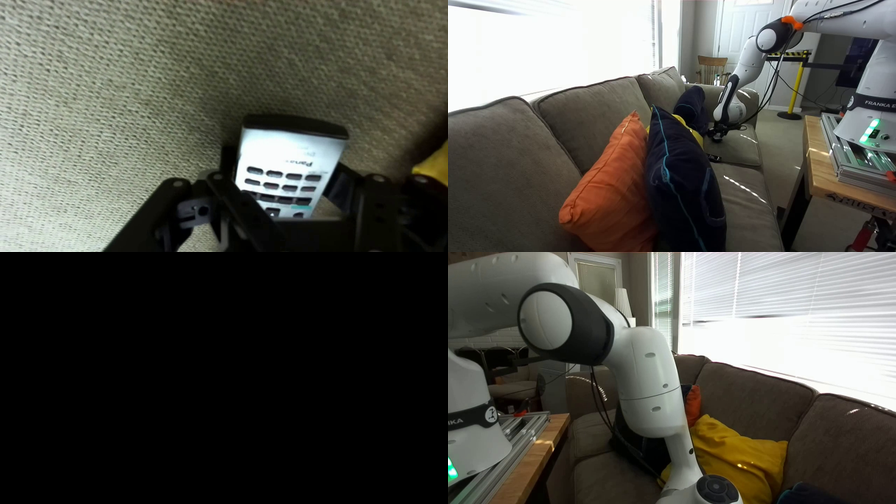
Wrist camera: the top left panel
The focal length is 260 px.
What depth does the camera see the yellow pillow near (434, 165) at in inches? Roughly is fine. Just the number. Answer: 6
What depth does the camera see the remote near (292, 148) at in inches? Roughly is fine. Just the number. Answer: 5
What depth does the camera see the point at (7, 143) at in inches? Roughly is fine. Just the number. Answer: 6
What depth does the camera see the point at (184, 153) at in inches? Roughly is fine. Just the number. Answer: 6
